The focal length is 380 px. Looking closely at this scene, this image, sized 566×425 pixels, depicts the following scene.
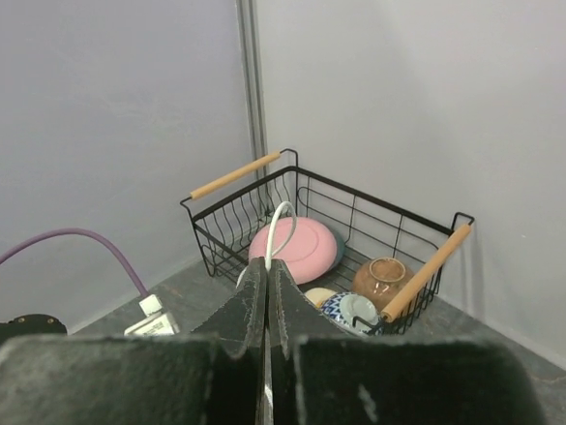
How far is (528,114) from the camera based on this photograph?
0.528 metres

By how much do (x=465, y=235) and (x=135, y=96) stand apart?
0.636 m

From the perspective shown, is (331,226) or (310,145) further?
(331,226)

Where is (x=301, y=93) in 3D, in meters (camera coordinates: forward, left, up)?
(0.816, -0.039, 0.255)

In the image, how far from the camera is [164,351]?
33 mm

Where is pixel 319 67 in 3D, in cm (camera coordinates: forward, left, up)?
(75.2, -7.3, 28.7)

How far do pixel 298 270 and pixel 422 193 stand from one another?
28.2cm

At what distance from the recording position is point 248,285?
0.372 feet

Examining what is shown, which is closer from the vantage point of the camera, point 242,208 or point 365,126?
point 365,126

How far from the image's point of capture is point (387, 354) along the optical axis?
3.3cm

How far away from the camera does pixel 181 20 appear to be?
2.353 ft

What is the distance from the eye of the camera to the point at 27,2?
544 mm

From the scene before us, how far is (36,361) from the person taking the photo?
3.2cm

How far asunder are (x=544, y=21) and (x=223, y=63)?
1.886 feet

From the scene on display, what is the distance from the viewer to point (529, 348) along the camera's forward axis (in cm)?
65.8

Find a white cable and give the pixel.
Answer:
(271, 238)

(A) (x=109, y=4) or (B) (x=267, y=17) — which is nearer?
(A) (x=109, y=4)

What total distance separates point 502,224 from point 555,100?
20.4 cm
